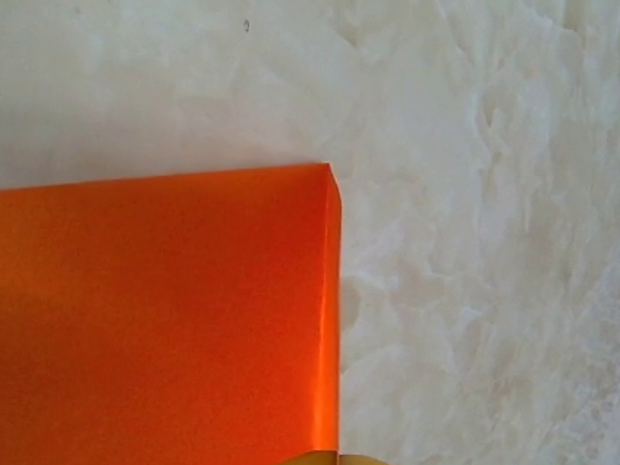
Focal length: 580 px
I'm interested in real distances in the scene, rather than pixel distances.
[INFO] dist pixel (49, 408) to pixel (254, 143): 71 millimeters
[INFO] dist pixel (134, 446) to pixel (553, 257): 260 millimeters
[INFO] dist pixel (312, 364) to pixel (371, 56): 96 millimeters
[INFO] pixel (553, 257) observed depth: 302 millimeters
